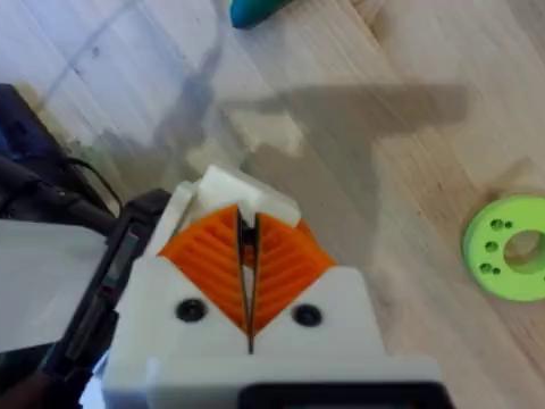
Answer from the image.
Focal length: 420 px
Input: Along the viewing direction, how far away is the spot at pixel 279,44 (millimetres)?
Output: about 351 millimetres
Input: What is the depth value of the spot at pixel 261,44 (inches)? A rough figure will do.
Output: about 14 inches
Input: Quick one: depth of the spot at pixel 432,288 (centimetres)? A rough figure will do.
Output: about 39 centimetres
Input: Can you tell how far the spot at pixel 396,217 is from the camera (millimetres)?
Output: about 376 millimetres
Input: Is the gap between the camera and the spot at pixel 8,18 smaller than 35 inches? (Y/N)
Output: Y
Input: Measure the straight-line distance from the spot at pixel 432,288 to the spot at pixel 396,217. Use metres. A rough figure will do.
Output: about 0.07 metres
